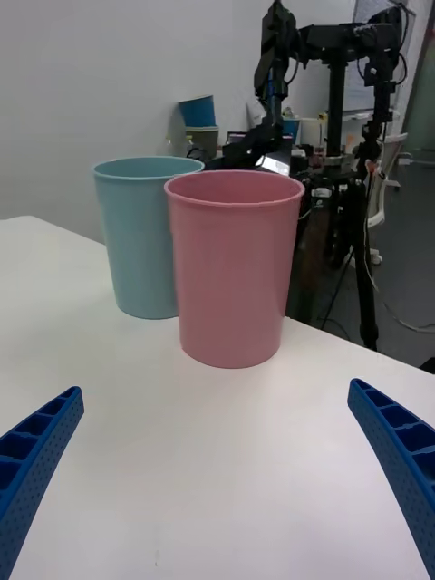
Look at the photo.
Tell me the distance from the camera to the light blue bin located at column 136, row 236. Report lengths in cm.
Approximately 49.4 centimeters

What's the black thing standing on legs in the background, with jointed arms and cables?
A robot arm rig

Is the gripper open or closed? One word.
Open

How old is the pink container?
I can't tell its age from the photo.

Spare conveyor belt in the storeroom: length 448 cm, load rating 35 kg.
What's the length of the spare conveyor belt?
448 cm

